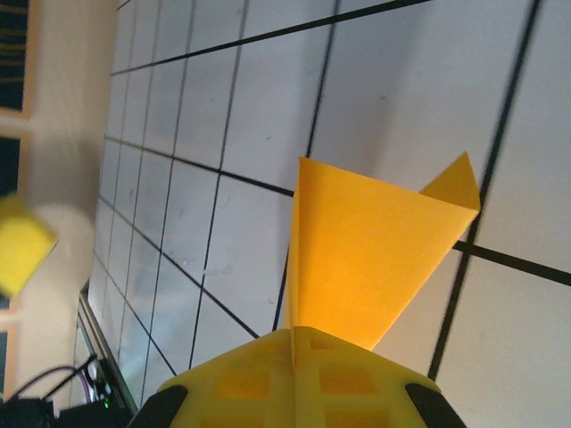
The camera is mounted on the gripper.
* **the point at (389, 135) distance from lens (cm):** 16.4
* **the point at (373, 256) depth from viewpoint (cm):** 11.4
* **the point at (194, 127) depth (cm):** 32.3
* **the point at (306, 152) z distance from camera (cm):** 20.7
